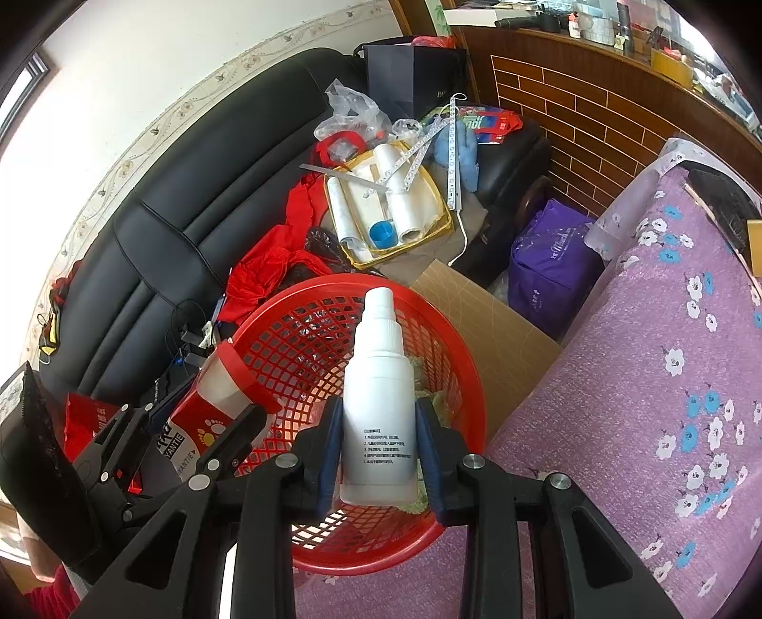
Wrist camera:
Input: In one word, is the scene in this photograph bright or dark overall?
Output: Bright
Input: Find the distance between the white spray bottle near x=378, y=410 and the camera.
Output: 4.2 in
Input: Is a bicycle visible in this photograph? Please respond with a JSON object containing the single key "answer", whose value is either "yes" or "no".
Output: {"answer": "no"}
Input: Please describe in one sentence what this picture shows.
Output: A black gripper holds a white bottle above a red plastic basket in a cluttered room with a black sofa and a surface covered in purple floral fabric.
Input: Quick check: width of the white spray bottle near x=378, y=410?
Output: 1.2 in
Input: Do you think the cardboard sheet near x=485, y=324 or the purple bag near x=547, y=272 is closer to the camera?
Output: the cardboard sheet
